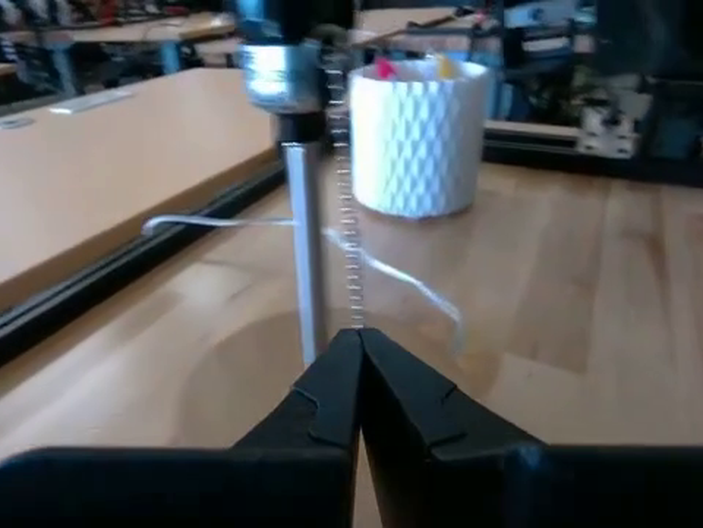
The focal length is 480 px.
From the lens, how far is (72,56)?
107.11 inches

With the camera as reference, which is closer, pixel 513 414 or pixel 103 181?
pixel 513 414

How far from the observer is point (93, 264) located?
0.360 meters

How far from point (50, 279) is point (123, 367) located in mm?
220

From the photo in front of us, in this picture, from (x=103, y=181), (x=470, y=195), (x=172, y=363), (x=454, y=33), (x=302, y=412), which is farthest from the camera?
(x=454, y=33)

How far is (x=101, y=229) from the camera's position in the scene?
1.600 ft

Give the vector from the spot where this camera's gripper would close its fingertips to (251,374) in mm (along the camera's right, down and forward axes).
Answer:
(-62, 45, 166)

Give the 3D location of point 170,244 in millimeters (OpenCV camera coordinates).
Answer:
(-155, -17, 395)

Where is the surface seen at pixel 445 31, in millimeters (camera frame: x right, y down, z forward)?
(381, -946, 1961)

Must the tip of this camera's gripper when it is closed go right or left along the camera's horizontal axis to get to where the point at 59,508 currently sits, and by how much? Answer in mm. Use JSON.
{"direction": "left", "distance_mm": 24}

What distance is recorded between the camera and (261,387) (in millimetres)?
267

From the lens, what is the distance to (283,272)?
37.2 centimetres

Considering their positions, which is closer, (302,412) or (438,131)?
(302,412)

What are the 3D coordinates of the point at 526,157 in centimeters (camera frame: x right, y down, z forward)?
(19.3, -11.8, 54.1)

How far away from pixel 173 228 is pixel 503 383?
296 mm

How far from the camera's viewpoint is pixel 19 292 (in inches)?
16.24

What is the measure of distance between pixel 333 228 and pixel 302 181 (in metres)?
0.270

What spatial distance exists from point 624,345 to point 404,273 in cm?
14.8

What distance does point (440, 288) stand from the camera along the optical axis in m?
0.347

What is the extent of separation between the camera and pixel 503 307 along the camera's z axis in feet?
1.071

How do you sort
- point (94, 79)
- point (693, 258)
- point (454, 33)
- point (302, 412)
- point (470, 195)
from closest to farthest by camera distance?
1. point (302, 412)
2. point (693, 258)
3. point (470, 195)
4. point (454, 33)
5. point (94, 79)

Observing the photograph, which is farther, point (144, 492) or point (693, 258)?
point (693, 258)

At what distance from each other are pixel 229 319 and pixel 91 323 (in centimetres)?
9.9

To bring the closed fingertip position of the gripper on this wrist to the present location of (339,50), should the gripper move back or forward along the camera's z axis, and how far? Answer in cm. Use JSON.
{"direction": "forward", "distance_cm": 3.2}

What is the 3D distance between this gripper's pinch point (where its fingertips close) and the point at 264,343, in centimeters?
20.1

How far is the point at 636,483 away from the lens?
0.037 meters
